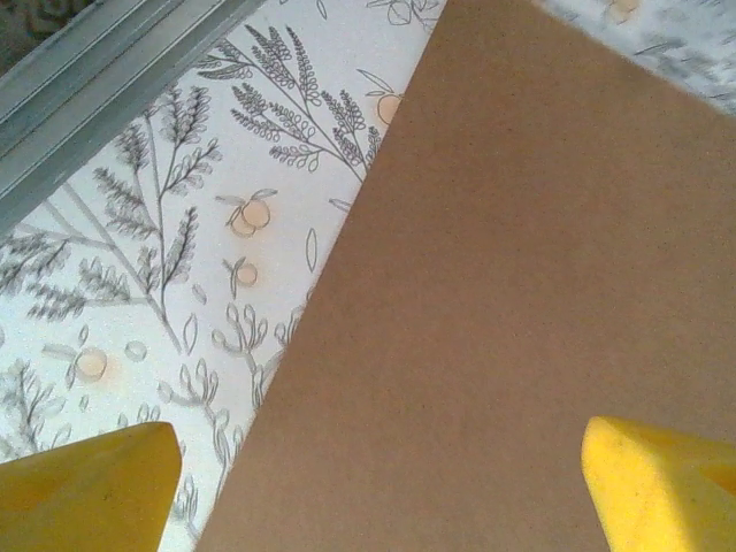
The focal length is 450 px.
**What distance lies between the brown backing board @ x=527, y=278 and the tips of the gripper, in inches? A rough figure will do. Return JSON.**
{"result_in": 4}

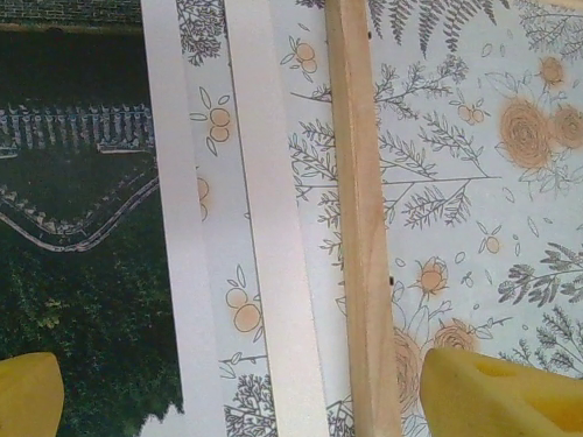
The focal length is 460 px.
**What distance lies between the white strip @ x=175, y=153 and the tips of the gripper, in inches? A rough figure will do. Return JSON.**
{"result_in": 5}

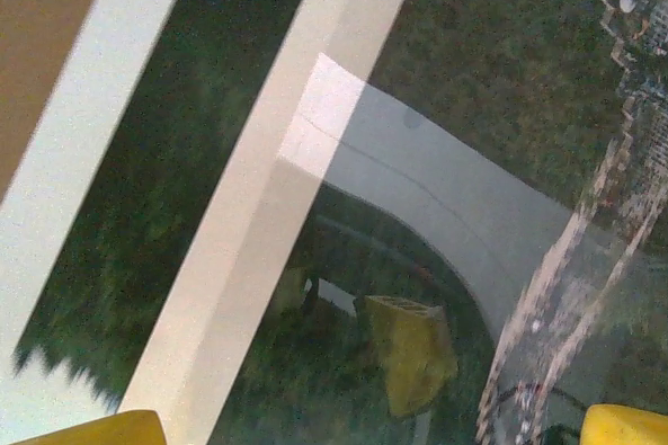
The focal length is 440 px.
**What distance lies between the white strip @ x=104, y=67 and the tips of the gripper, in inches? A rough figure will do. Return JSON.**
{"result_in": 4}

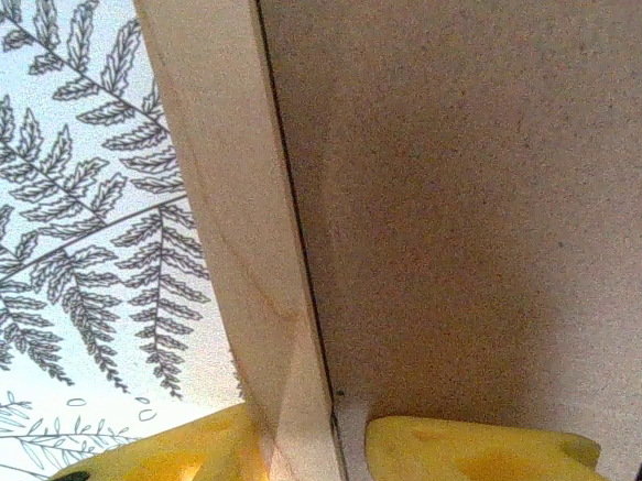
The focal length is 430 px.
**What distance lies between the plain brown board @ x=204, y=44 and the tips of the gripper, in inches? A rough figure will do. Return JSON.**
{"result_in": 3}

